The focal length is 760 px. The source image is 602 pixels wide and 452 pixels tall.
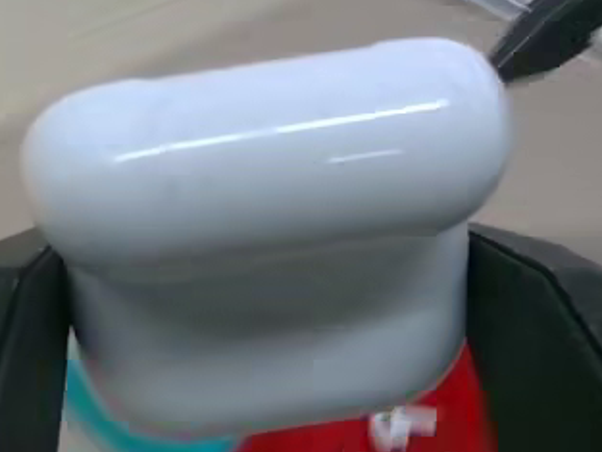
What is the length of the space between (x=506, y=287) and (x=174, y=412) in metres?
0.042

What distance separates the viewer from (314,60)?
8.5cm

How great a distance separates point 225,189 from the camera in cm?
7.8

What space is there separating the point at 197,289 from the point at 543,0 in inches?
7.14

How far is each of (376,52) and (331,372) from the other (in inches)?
1.54

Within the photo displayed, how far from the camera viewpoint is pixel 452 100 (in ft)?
0.265

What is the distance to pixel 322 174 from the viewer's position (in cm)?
8.0

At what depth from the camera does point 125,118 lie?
0.258 ft

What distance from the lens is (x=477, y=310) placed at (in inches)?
3.88

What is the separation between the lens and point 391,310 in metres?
0.096

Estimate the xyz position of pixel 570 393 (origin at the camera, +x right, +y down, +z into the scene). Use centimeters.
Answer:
(2.5, 1.6, 7.5)

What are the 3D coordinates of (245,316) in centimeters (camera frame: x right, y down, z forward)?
(-0.7, 1.1, 9.3)

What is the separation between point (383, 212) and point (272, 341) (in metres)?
0.024

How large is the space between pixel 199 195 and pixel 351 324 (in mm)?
29

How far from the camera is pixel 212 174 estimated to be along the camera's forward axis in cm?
7.8

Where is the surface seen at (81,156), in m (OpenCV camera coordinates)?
(-0.023, -0.007, 0.076)

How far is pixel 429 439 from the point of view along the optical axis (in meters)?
0.301
